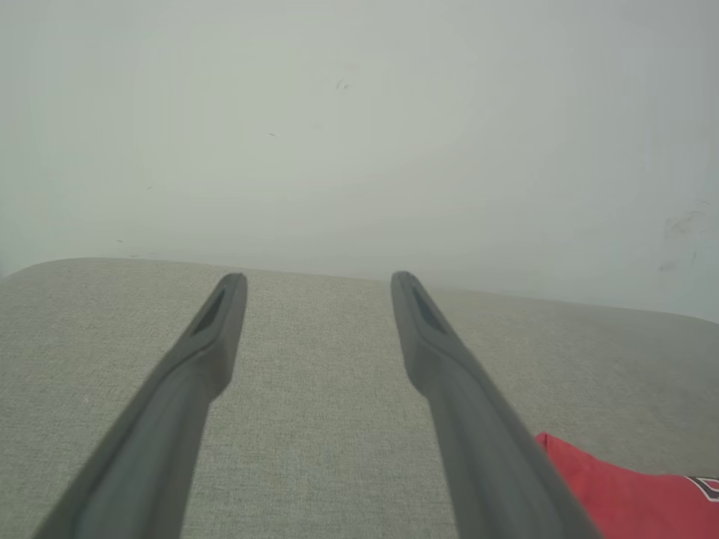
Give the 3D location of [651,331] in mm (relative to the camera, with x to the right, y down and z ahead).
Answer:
(398, 84, 519)

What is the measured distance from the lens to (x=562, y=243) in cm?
75.1

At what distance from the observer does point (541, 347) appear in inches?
16.67

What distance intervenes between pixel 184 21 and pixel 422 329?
2.122 feet

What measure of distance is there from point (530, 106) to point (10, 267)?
102.8cm

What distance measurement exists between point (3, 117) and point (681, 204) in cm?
125.6

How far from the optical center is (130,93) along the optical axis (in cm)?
55.1

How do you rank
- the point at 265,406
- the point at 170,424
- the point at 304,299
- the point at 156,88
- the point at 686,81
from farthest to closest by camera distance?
the point at 686,81 > the point at 156,88 > the point at 304,299 > the point at 265,406 > the point at 170,424

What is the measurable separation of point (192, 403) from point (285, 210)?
613 mm

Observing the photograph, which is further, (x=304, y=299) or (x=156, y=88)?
(x=156, y=88)

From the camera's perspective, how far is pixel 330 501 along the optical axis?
231 millimetres

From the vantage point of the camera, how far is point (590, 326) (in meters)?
0.50

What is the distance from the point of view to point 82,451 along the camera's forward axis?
0.731ft

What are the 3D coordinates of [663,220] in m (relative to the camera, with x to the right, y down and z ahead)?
(0.611, -0.099, 0.756)

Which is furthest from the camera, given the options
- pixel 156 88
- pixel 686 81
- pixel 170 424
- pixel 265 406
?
pixel 686 81

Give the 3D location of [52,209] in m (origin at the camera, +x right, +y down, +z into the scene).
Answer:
(-0.564, -0.109, 0.621)

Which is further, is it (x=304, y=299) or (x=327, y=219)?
(x=327, y=219)

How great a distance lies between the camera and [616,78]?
62.8 centimetres

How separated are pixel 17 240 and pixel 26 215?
0.06 meters

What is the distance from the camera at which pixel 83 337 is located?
314 millimetres

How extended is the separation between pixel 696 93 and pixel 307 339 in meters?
0.81

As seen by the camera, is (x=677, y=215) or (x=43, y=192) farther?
(x=677, y=215)

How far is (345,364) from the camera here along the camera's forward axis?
34.1cm
